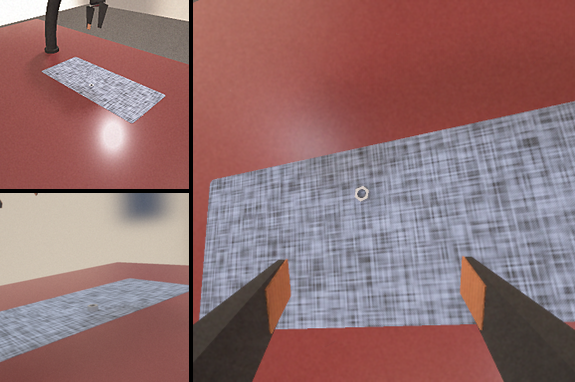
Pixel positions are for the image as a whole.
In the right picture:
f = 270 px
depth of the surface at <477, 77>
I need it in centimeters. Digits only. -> 37.6
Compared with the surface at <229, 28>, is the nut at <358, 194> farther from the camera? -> no
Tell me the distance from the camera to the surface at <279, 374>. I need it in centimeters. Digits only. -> 35.2
